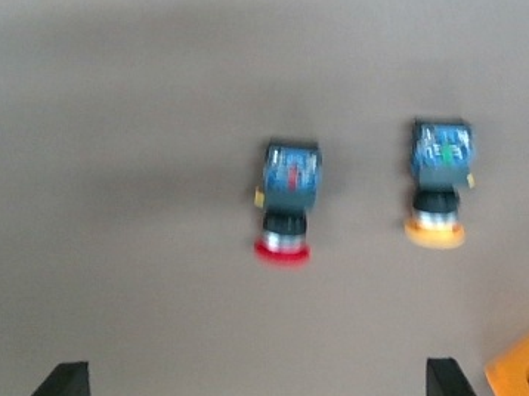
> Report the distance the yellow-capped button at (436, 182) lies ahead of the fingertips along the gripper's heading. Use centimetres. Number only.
19.6
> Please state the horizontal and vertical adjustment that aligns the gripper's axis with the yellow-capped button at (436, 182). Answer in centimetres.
10.0 to the right / 2.4 up
